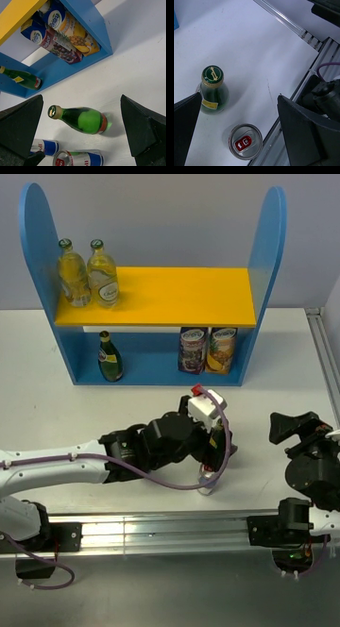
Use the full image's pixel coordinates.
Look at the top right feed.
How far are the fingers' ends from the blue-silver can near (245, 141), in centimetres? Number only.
9.2
